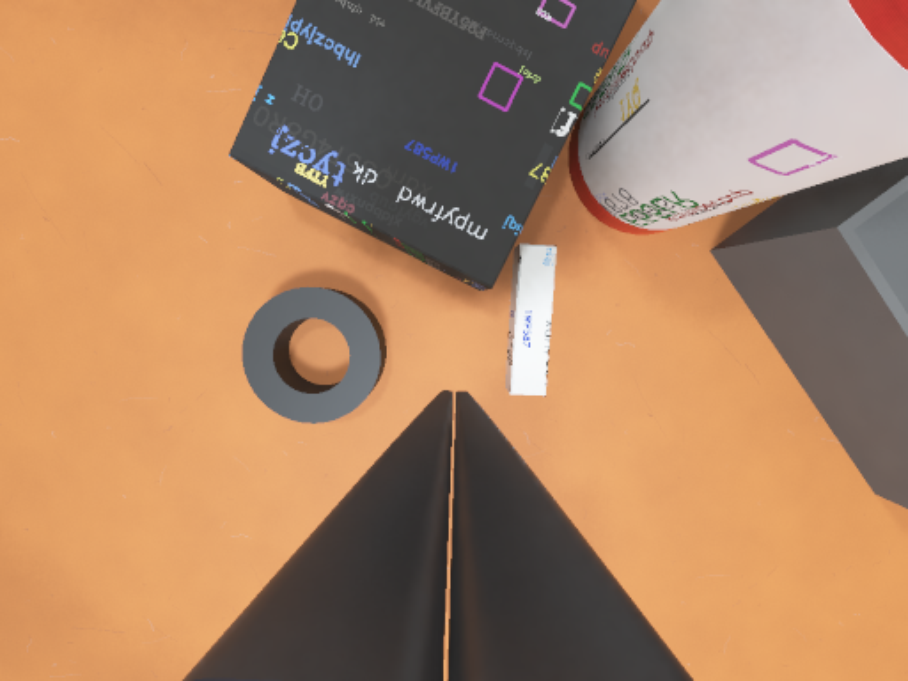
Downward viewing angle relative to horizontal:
85°
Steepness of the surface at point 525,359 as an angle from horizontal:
0°
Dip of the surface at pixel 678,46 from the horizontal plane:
90°
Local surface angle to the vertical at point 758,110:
0°
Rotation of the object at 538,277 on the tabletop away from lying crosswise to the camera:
87°
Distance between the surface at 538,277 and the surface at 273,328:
11.2 cm
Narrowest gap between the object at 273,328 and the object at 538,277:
5.6 cm
